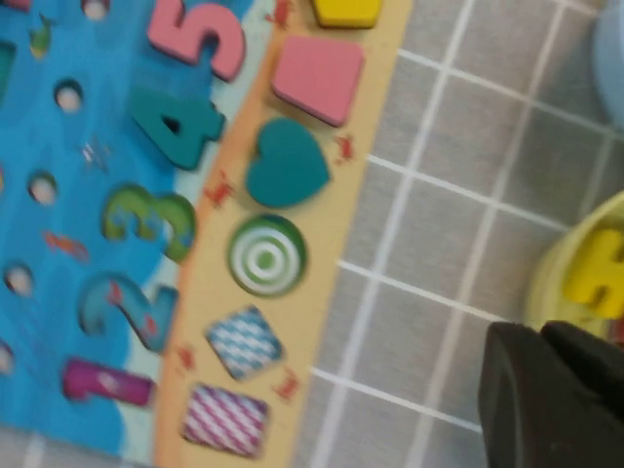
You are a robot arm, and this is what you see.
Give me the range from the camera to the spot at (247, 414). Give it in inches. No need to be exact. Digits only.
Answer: 10
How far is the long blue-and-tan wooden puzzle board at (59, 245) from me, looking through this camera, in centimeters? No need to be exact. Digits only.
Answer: 25
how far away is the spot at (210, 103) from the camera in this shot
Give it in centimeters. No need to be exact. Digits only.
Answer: 25
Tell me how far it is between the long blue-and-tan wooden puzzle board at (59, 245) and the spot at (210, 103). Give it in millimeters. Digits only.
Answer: 87
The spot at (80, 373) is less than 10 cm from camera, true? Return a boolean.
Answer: False
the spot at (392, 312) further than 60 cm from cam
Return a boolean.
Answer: False
